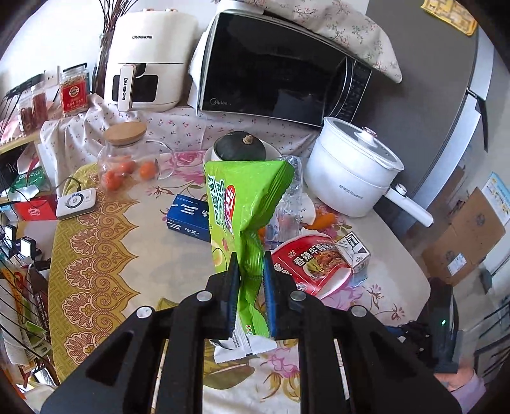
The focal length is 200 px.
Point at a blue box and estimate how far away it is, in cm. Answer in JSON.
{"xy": [188, 213], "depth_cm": 29.5}
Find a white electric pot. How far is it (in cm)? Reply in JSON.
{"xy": [349, 170], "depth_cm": 36.6}
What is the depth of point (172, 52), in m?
0.333
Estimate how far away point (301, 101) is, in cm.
44.5
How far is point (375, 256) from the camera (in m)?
0.374
